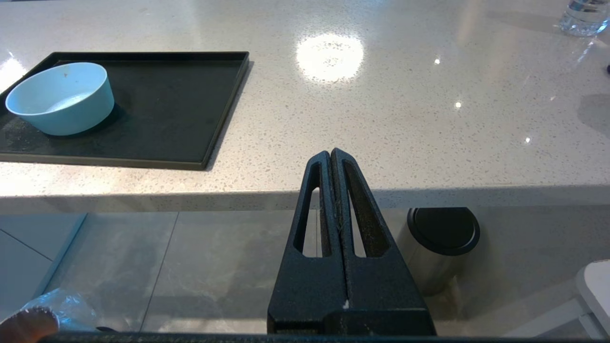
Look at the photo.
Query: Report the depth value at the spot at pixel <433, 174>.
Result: Estimated at 12.8 in.
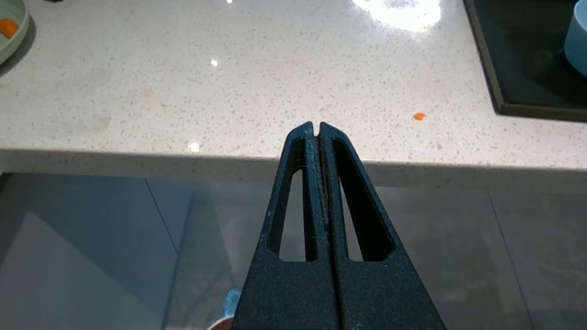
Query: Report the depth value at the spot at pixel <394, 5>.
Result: Estimated at 18.0 in.
